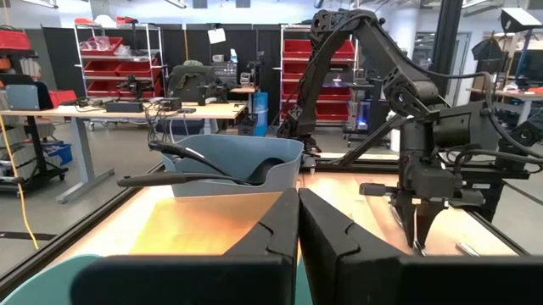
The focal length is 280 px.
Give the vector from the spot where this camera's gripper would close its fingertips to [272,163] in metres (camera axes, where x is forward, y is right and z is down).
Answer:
(0.513, -0.012, 0.001)

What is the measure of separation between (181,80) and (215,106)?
616 mm

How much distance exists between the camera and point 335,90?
377.9 centimetres

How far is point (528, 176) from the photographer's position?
2.459 feet

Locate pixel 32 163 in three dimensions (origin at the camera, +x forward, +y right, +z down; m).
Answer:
(2.393, -2.122, 0.079)

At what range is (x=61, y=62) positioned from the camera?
3813 mm

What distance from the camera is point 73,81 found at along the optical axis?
151.83 inches

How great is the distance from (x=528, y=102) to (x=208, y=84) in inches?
149.46

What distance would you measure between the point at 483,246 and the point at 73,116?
2466 millimetres

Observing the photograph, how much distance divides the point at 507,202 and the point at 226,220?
9.541ft

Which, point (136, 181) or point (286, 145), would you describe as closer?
point (136, 181)

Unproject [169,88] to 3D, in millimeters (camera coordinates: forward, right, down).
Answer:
(2846, -1086, -691)

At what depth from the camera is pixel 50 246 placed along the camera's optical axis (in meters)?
0.418

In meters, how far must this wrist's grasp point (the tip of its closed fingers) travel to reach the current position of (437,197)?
0.360

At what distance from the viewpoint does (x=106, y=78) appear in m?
3.570

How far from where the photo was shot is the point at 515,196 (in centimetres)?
252.5

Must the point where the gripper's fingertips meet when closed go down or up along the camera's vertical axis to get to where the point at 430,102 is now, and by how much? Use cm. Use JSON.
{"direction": "up", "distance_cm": 10.5}

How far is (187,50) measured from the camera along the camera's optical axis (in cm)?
381.6

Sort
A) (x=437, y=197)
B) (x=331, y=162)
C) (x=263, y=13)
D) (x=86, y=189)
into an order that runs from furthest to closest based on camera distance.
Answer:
1. (x=263, y=13)
2. (x=86, y=189)
3. (x=331, y=162)
4. (x=437, y=197)

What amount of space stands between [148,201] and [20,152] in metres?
2.493

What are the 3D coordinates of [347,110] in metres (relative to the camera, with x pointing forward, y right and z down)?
(3.834, 1.028, -0.620)

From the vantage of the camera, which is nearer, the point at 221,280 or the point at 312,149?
the point at 221,280

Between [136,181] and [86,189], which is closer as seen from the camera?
[136,181]

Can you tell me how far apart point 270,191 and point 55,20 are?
5.675 m

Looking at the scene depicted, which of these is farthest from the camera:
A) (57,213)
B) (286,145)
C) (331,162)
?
(57,213)

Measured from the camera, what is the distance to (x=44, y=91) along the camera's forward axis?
2116mm

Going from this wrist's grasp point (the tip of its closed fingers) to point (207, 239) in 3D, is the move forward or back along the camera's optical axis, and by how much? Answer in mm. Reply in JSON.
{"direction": "forward", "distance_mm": 356}
